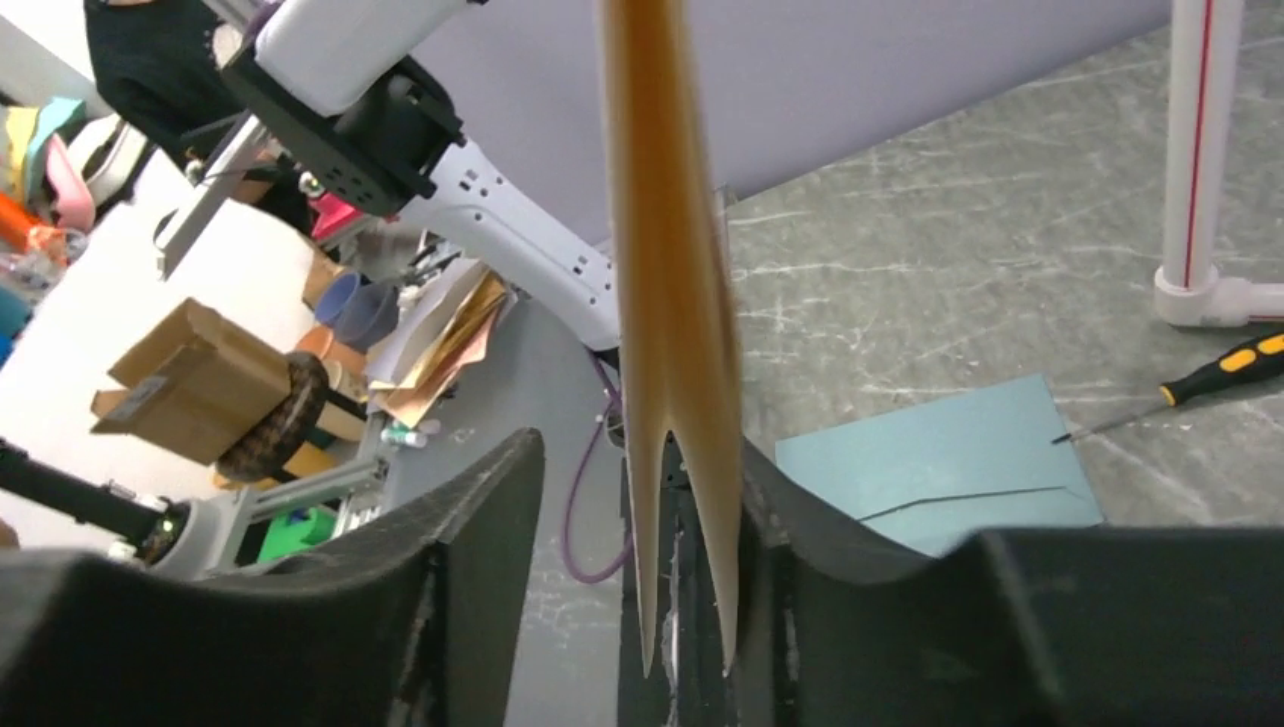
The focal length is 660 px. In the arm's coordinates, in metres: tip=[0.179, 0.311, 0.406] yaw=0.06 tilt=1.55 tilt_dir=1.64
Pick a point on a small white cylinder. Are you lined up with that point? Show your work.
Small white cylinder: at (1196, 203)
Spot straight below the gripper: (951, 724)
Gap right in the image ≈ 0.223 m
Gap up in the image ≈ 0.228 m
Image right, in the arm's axes = (cos(yaw), sin(yaw)) = (cos(0.06), sin(0.06)) = (0.998, 0.060)
Image up, in the arm's axes = (-sin(yaw), cos(yaw)) = (-0.060, 0.998)
Move = gap right × image right + gap up × image up = 0.223 × (0.998, 0.060) + 0.228 × (-0.060, 0.998) = (0.209, 0.241) m
Goal = tip + move = (0.179, 0.311) + (0.209, 0.241) = (0.388, 0.552) m
Distance to move = √(0.209² + 0.241²) = 0.319 m
Lined up (within 0.02 m)? 0.319 ≥ 0.02, so no
